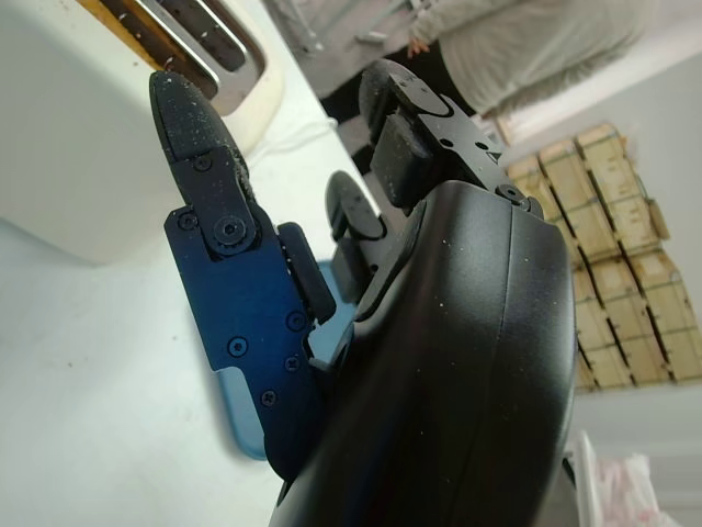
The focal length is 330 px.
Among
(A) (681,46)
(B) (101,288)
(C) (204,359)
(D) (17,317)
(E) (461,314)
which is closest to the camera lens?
(E) (461,314)

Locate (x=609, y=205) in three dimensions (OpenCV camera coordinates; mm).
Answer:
(2080, -416, 2551)

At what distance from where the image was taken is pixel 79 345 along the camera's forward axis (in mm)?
217

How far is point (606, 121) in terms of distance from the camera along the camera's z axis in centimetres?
258.7

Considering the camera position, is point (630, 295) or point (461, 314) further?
point (630, 295)

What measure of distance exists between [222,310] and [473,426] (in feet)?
0.17

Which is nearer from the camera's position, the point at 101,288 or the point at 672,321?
the point at 101,288

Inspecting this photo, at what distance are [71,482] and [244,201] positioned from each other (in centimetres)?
23.0

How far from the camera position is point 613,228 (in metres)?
2.57

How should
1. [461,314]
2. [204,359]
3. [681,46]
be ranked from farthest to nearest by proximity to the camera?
[681,46], [204,359], [461,314]

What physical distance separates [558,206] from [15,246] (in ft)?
10.67

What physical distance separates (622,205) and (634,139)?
520 millimetres

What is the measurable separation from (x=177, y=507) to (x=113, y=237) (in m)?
0.19

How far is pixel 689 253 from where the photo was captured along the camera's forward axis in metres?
2.42

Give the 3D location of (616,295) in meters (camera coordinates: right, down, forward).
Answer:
(2.208, 0.293, 2.630)

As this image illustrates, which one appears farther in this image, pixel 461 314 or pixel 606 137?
pixel 606 137

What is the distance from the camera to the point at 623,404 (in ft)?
9.49

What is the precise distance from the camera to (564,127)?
2.75 meters

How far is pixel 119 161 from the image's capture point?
15.7cm

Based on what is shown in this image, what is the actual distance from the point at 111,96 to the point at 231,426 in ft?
0.81

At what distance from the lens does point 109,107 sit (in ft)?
0.44

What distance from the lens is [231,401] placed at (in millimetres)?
276

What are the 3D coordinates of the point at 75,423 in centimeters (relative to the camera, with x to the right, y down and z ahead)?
(-16.5, 10.1, 20.1)
